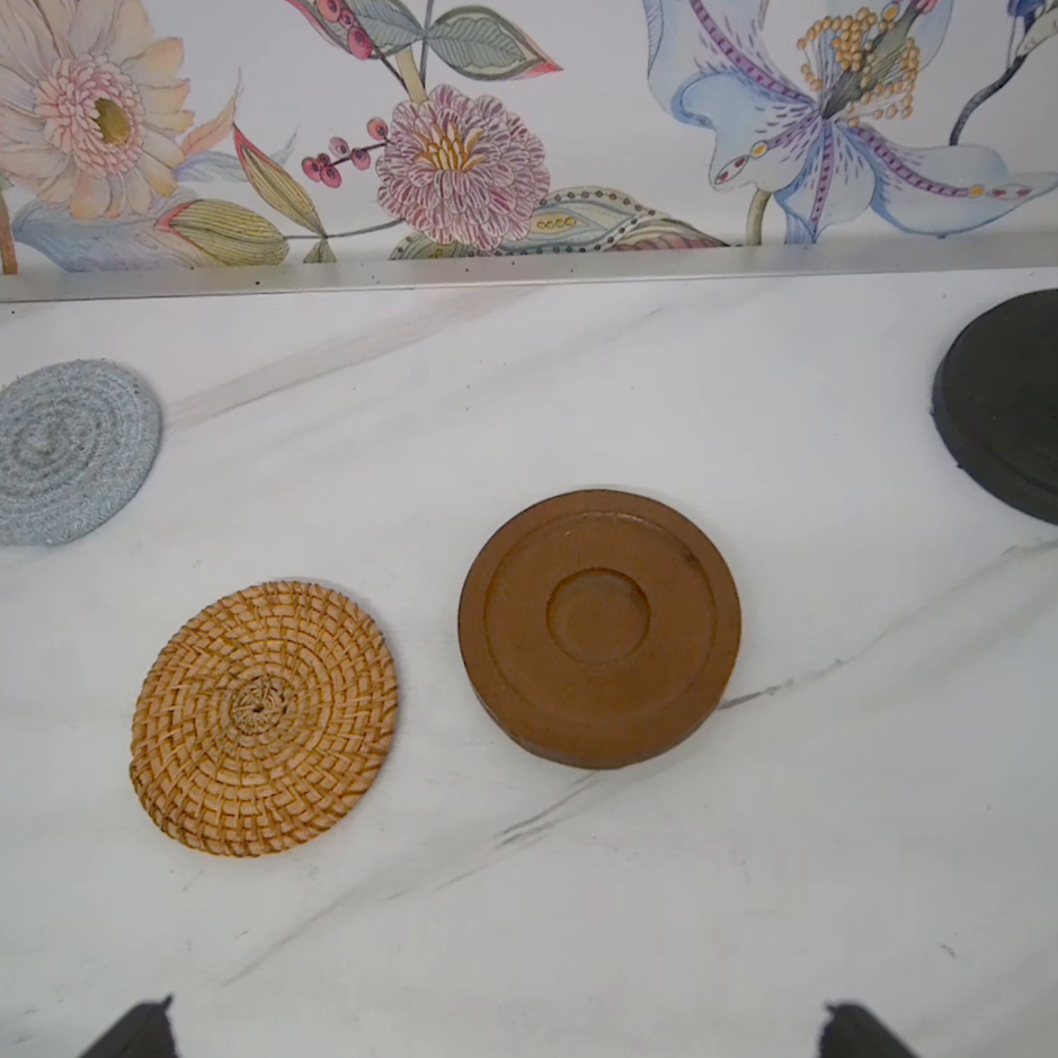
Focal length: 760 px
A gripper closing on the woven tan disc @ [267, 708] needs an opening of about 10.7 cm.
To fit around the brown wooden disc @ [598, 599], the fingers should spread 10.7 cm.
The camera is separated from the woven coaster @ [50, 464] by 37.2 cm.
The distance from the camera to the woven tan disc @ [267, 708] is 29.8 cm.
